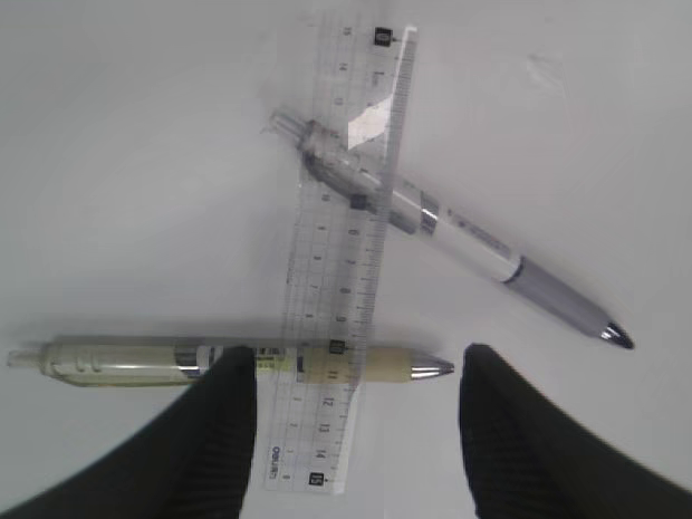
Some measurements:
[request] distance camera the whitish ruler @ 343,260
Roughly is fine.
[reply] 18 cm
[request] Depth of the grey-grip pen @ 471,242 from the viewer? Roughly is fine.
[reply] 18 cm
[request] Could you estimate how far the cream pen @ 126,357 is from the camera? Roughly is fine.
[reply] 18 cm
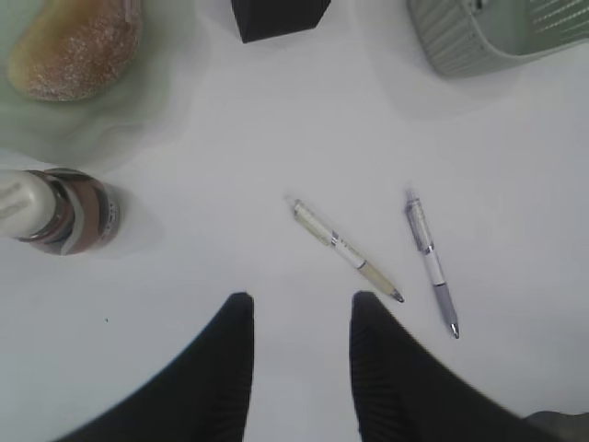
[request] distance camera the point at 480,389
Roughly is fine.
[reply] 44 cm
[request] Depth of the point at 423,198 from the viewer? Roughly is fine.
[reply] 44 cm
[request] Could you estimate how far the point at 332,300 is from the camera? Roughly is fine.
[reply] 41 cm
